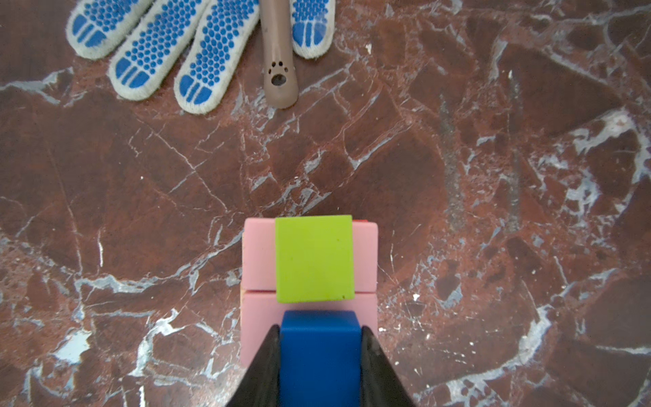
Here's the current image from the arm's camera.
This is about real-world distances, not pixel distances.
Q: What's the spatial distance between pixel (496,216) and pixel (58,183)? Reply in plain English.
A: From pixel (496,216) to pixel (58,183) it is 28.0 centimetres.
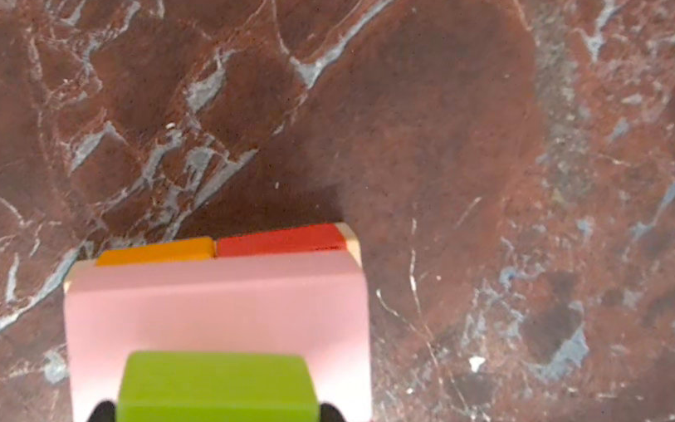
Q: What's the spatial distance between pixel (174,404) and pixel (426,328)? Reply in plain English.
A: From pixel (174,404) to pixel (426,328) it is 10.3 centimetres.
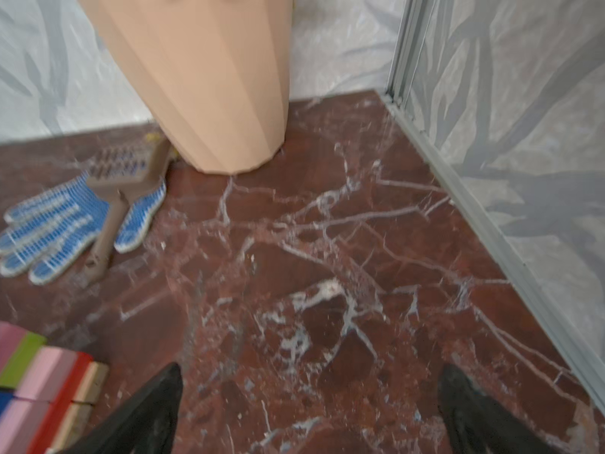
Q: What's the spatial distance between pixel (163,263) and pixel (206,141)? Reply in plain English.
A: From pixel (163,263) to pixel (206,141) it is 13.3 centimetres.
